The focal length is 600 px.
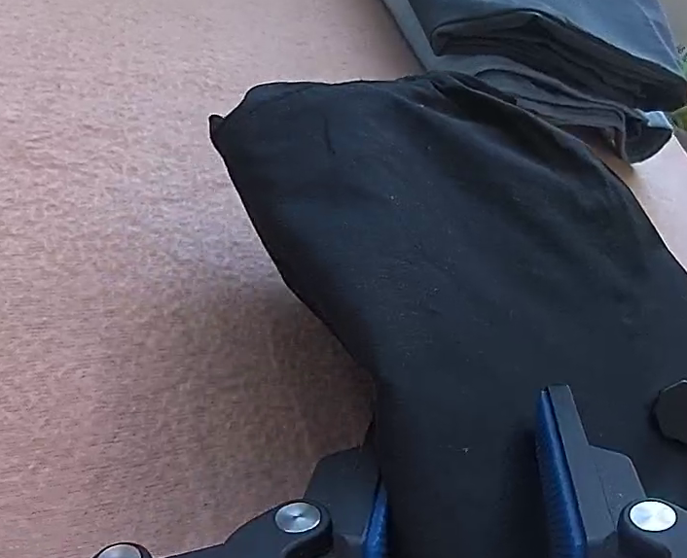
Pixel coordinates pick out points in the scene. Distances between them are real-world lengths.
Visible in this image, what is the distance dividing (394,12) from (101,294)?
26.0 centimetres

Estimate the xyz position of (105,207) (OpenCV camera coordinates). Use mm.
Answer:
(-73, -20, 172)

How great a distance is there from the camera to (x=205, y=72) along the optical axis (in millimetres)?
229

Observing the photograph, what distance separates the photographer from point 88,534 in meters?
0.122

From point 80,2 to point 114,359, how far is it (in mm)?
149

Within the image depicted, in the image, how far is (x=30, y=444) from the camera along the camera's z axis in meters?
0.126

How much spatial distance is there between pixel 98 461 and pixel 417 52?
28.0 centimetres

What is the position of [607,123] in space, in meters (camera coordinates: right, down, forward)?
(0.194, -0.117, 0.407)

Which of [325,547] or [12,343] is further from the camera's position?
[12,343]

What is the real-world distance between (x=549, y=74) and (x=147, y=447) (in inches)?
12.17

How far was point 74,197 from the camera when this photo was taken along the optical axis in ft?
0.546

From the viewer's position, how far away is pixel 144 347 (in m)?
0.157

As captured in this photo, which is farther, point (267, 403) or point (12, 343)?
point (267, 403)

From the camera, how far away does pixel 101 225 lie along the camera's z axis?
168mm

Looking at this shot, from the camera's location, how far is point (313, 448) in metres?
0.169

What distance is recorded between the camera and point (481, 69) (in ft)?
1.006

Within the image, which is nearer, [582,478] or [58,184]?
[582,478]

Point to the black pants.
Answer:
[488, 265]
